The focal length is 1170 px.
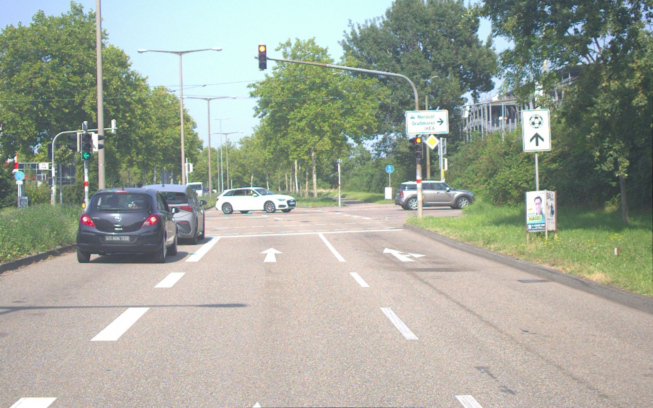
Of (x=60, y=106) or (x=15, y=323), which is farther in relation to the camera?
(x=60, y=106)

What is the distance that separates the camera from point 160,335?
12.0 meters

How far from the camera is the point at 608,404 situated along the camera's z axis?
26.9 ft

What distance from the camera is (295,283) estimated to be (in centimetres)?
1860

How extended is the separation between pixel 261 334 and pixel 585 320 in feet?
12.5

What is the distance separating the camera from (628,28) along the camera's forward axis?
2507cm

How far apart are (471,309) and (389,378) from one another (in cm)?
520

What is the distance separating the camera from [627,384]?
29.8 feet

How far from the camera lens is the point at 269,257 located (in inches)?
990

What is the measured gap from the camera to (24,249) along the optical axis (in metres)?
21.8

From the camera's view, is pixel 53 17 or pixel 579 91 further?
pixel 53 17

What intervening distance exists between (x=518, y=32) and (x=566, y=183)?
11.0m

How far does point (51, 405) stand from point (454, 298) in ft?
28.5

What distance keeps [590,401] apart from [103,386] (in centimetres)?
365

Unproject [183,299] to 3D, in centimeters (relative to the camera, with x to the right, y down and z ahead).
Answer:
(-190, 133, 1575)

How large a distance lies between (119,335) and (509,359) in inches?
160

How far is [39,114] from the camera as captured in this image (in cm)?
7496

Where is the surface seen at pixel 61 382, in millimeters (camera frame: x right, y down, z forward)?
(-2045, 1414, 9068)

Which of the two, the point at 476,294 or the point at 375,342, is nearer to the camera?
the point at 375,342

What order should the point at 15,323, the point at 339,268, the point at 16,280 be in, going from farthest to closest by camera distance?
the point at 339,268
the point at 16,280
the point at 15,323

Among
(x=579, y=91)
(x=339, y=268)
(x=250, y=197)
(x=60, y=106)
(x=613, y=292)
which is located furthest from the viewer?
(x=60, y=106)

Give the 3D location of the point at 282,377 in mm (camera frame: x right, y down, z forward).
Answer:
(-340, 1443, 9536)

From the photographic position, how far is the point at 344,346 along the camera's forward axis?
1128 centimetres
